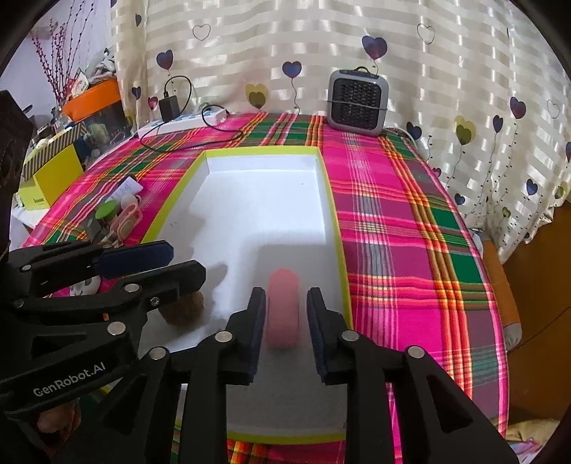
Q1. Could you estimate how far the pink clip at [282, 314] is from the camera? Tell me briefly.
A1. 0.116 metres or so.

Q2. How far away does the surface at [356, 398] sit from the point where this was shot? Answer in a sentence.
A2. It's 0.048 metres away.

Q3. If I'm looking through this camera, how far away is the surface at [251, 120]? Tell me briefly.
A3. Around 0.458 metres.

